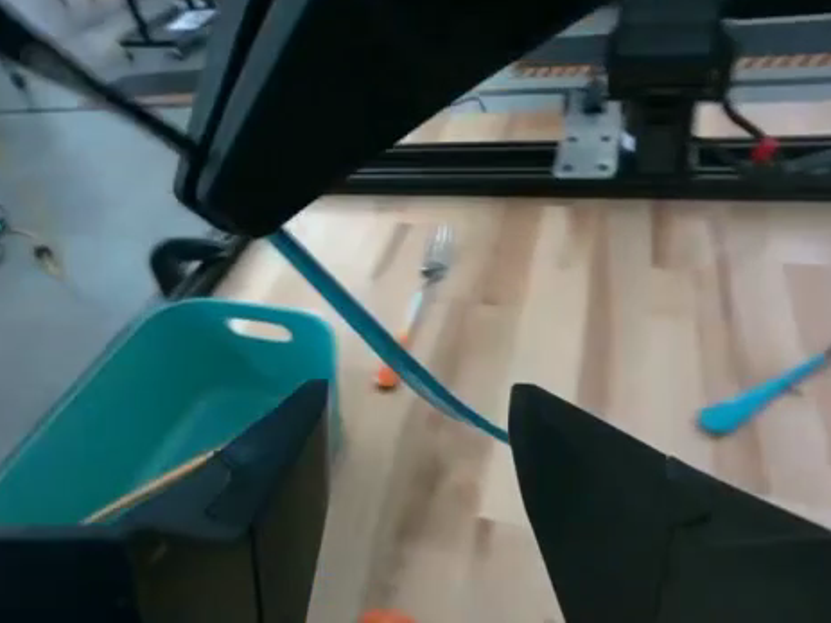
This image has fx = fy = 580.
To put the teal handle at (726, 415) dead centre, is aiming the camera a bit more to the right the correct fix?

yes

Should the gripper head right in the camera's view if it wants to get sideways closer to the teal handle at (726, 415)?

yes

